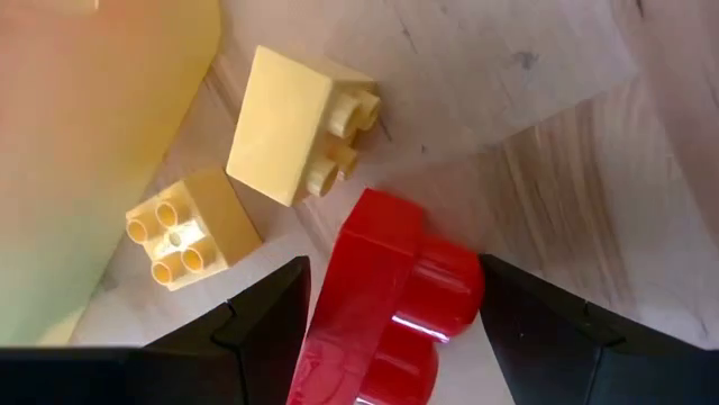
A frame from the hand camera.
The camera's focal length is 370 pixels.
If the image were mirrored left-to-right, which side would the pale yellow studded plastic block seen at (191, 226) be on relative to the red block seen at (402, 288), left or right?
right
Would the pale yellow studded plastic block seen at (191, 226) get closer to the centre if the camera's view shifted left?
yes
